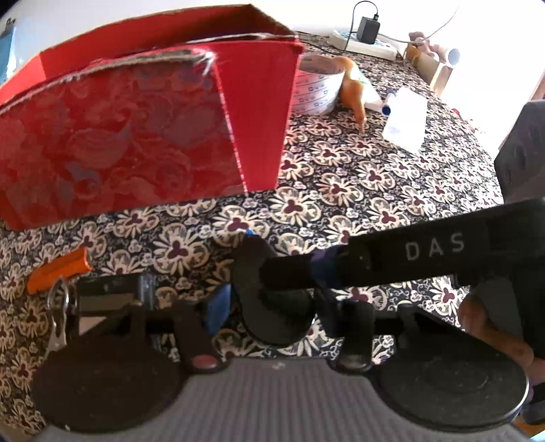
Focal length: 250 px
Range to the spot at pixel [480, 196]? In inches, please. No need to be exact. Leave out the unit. 10
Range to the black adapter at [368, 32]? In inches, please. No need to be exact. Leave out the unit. 17
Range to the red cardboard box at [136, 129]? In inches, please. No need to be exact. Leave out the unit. 5
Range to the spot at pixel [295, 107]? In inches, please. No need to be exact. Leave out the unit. 11
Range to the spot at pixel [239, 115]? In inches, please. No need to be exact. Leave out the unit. 6
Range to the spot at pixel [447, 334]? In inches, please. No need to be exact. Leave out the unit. 3
